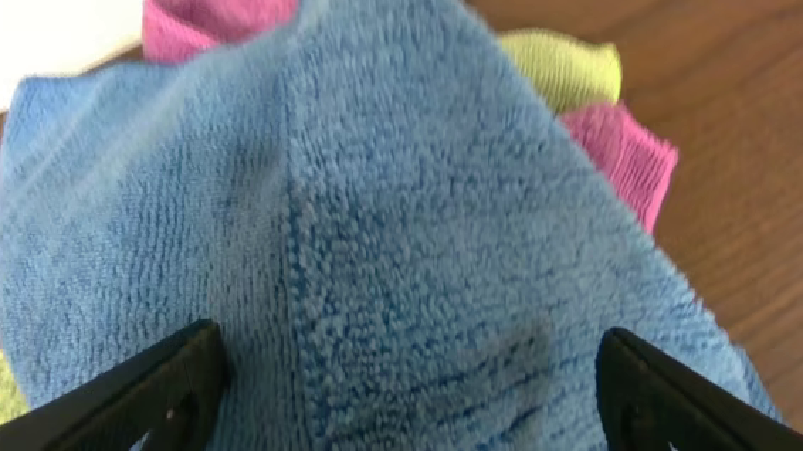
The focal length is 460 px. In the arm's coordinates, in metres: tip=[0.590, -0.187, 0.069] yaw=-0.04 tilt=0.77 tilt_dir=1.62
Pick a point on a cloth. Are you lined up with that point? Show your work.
Cloth: at (328, 189)
Where the gripper would land if lowered straight down: (406, 362)
Error right in the picture ≈ -0.015 m
Error up in the picture ≈ 0.034 m
Picture right, in the arm's axes = (cos(yaw), sin(yaw)) = (cos(-0.04), sin(-0.04)) = (0.999, -0.040)
Picture up, in the arm's axes = (-sin(yaw), cos(yaw)) = (0.040, 0.999)
Move = error right * picture right + error up * picture up = -0.015 * (0.999, -0.040) + 0.034 * (0.040, 0.999) = (-0.014, 0.035) m
Goal = tip + move = (0.590, -0.187) + (-0.014, 0.035) = (0.576, -0.152) m
Length of the move = sqrt((-0.014)^2 + 0.035^2) = 0.038 m
Lined up (within 0.02 m)? 0.038 >= 0.02, so no
